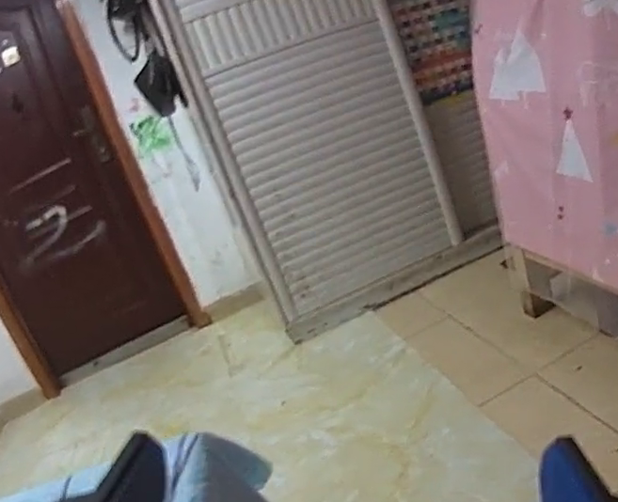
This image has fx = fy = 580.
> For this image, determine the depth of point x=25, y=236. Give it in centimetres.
244.5 centimetres
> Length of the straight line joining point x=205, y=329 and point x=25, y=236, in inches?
37.6 inches
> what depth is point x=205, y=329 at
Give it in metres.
2.630 metres
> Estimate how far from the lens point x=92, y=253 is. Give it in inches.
100.2 inches
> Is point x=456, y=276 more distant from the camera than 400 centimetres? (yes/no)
No
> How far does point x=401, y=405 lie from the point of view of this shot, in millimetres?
1586 millimetres
